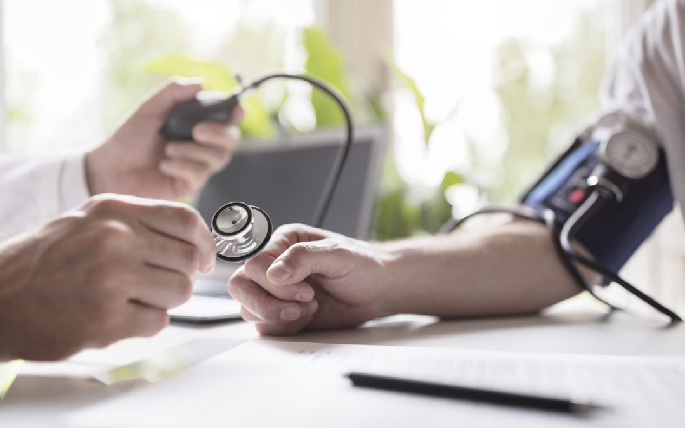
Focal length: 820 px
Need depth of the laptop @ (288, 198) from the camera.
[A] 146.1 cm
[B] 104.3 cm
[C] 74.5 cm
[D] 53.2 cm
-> B
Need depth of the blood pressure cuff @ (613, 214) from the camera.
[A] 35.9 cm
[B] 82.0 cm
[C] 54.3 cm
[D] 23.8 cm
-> B
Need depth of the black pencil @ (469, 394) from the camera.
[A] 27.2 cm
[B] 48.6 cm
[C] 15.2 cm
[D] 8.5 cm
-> B
